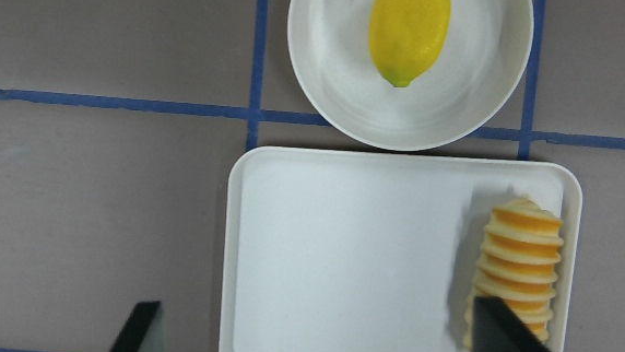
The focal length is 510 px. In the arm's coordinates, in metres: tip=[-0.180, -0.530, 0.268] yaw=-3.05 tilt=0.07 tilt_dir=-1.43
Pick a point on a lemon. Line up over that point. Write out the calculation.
Lemon: at (410, 18)
Where the gripper would land: (293, 181)
Gap right in the picture ≈ 0.086 m
Gap up in the picture ≈ 0.130 m
Picture right, in the arm's axes = (cos(yaw), sin(yaw)) = (cos(-3.05), sin(-3.05)) = (-0.996, -0.091)
Picture up, in the arm's axes = (-sin(yaw), cos(yaw)) = (0.091, -0.996)
Move = gap right × picture right + gap up × picture up = 0.086 × (-0.996, -0.091) + 0.130 × (0.091, -0.996) = (-0.074, -0.137) m
New position = tip + move = (-0.180, -0.530) + (-0.074, -0.137) = (-0.254, -0.667) m
Distance to move = √((-0.074)² + (-0.137)²) = 0.156 m
Lined up before the move (within 0.02 m)? 0.156 ≥ 0.02, so no
